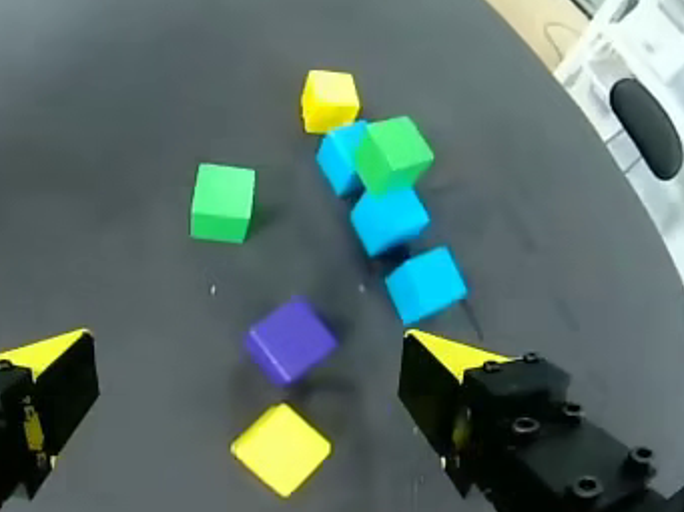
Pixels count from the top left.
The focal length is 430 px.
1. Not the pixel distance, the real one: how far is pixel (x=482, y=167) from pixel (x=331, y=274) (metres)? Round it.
around 0.16 metres
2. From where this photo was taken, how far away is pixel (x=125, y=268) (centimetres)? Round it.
around 20 centimetres
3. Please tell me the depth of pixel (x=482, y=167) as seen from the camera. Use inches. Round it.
around 12 inches
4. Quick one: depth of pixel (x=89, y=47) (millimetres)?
around 246 millimetres
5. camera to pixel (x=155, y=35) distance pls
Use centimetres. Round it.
around 27 centimetres
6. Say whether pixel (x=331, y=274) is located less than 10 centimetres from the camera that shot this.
no
